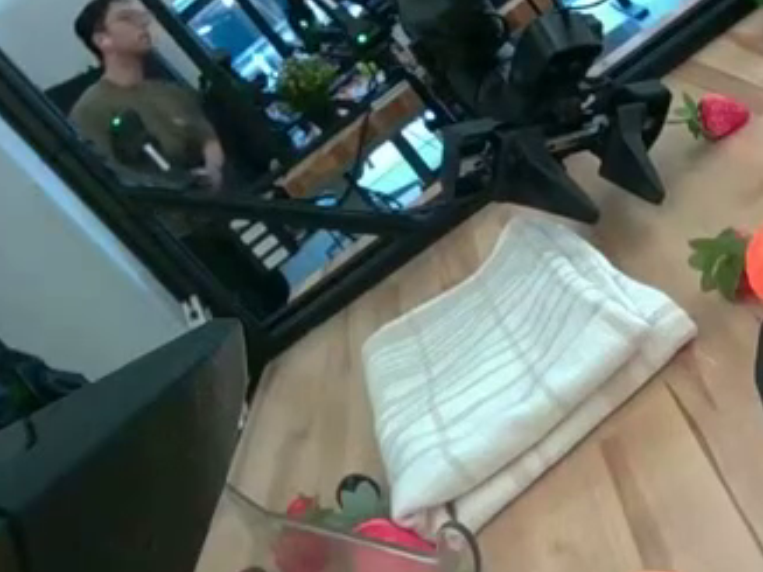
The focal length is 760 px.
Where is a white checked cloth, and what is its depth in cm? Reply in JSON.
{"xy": [519, 356], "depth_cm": 44.3}
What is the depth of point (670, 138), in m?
0.61
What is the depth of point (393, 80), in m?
1.90
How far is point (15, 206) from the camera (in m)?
3.95
